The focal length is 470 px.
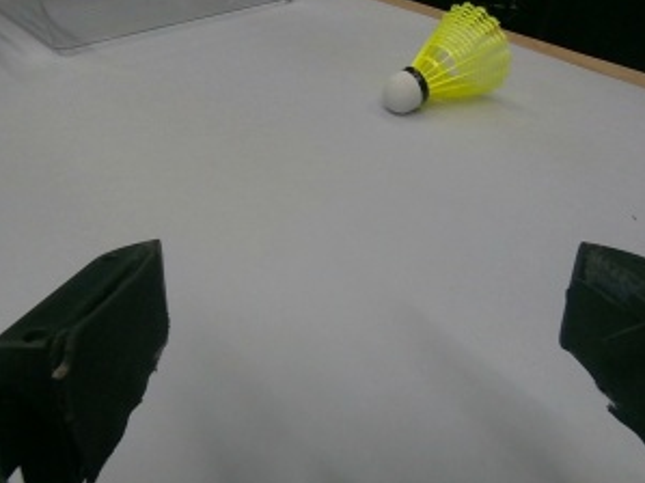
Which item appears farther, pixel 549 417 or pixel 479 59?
pixel 479 59

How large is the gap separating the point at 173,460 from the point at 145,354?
0.082m

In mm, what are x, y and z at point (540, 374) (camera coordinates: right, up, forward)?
(80, -49, 173)

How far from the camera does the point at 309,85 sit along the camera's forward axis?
34.0cm

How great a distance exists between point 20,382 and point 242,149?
226 mm

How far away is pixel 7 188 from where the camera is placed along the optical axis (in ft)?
0.771

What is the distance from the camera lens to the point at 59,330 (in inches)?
2.38

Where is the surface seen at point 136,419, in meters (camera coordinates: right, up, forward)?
(-0.061, -0.058, 0.152)

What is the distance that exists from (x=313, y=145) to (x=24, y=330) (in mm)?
232

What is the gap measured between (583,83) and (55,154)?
0.380 meters

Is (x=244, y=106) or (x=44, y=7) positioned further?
(x=44, y=7)

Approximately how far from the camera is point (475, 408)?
16.1 cm

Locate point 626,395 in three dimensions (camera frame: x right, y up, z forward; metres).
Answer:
(0.049, -0.025, 0.076)

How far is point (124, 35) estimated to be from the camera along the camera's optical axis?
1.278 ft

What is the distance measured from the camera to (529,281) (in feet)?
0.679

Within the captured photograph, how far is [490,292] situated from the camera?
0.661 ft

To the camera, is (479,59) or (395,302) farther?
(479,59)

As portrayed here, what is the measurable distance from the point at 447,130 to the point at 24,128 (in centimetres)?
26.1

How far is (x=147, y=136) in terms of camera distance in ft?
0.911

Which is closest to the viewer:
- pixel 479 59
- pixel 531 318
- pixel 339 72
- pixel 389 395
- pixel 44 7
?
pixel 389 395

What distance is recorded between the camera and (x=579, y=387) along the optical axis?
0.169 metres

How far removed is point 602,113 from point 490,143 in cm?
10.6

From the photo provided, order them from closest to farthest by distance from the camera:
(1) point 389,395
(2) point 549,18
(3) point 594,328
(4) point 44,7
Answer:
(3) point 594,328, (1) point 389,395, (4) point 44,7, (2) point 549,18
